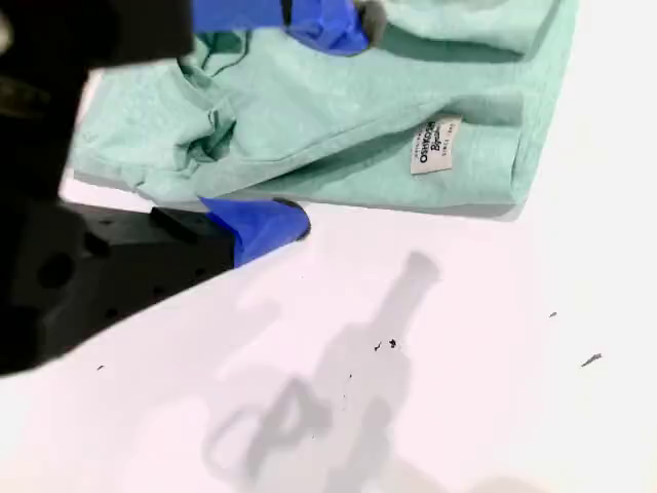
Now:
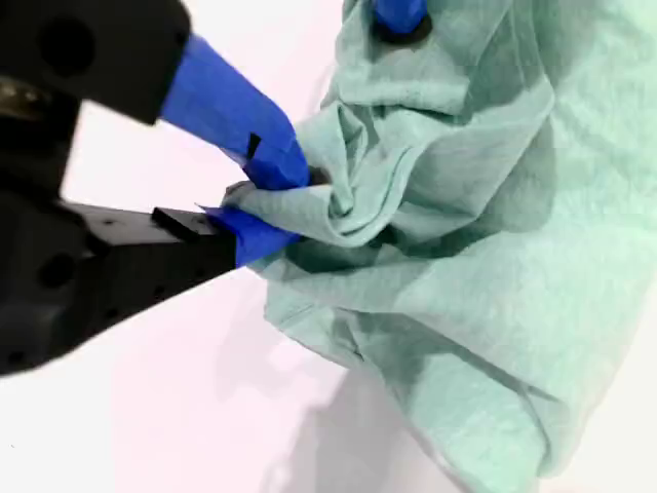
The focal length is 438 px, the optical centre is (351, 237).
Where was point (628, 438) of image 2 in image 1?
[299, 250]
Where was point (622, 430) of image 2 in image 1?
[297, 247]
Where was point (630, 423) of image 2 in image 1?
[300, 243]
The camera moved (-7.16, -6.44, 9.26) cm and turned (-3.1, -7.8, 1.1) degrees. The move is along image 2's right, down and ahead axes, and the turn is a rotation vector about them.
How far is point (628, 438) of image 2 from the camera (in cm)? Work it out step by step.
In image 1: (299, 250)
Lens distortion: too large to triangulate
Depth ≈ 12.4 cm
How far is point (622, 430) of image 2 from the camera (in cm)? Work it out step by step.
In image 1: (297, 247)
Lens distortion: too large to triangulate
Depth ≈ 12.5 cm
